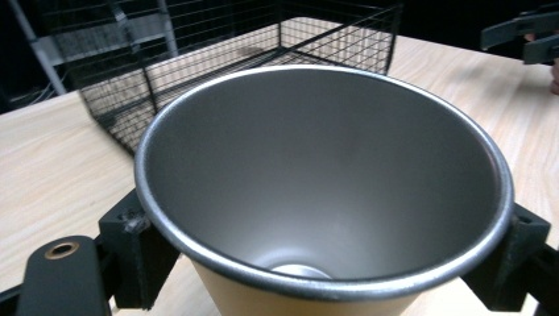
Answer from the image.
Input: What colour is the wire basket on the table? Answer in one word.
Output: Black
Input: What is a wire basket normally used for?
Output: It is used for holding or storing items.
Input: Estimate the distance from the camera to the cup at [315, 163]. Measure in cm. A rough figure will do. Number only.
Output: 11
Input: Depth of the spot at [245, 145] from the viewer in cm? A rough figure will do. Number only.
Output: 10
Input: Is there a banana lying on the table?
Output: No, there isn't.
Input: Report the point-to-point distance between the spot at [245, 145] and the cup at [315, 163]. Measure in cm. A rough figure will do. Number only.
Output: 3
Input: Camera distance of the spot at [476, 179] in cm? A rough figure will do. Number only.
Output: 6
